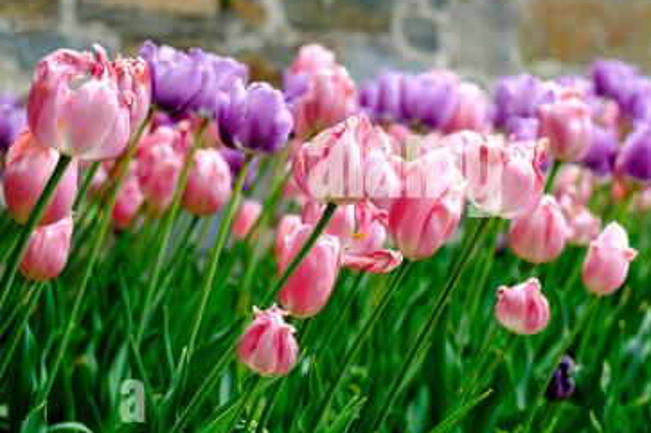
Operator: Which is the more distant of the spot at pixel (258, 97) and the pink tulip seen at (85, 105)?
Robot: The spot at pixel (258, 97) is deeper.
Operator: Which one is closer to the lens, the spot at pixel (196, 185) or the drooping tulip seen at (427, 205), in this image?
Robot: That's the drooping tulip seen at (427, 205).
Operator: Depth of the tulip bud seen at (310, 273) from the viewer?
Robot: Roughly 78.6 cm from the viewpoint.
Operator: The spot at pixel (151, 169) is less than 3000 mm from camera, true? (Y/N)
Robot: Y
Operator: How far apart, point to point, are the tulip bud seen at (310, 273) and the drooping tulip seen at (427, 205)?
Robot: About 8.1 cm.
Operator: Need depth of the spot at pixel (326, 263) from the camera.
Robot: 78.5 cm.
